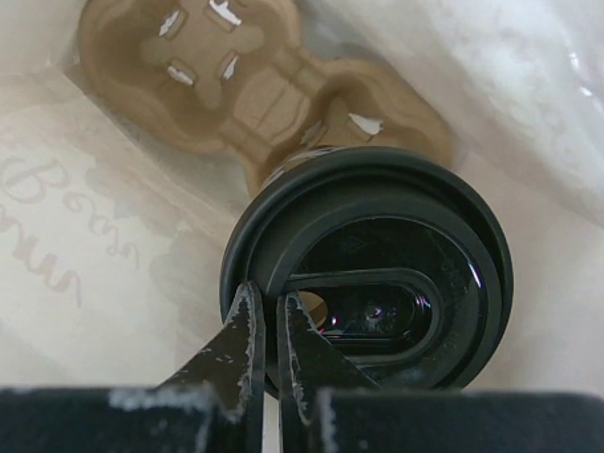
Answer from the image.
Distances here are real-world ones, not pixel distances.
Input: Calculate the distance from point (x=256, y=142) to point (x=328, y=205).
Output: 15.8cm
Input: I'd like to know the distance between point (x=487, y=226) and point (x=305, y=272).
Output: 5.5cm
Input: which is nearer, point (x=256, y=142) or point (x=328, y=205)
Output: point (x=328, y=205)
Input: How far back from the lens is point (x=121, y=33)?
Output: 27.6cm
